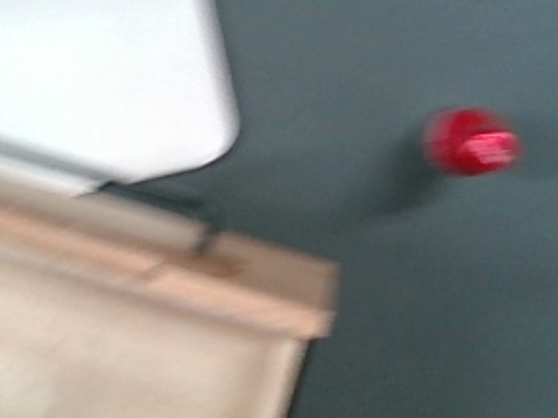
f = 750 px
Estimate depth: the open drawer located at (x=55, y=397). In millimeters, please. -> 442 mm
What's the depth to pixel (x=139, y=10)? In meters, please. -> 0.675 m
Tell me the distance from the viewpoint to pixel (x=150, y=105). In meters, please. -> 0.687 m
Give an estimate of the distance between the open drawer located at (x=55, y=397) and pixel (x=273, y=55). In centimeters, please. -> 36.5 cm
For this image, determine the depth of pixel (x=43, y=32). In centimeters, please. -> 68.1 cm
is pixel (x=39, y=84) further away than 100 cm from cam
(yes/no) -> No
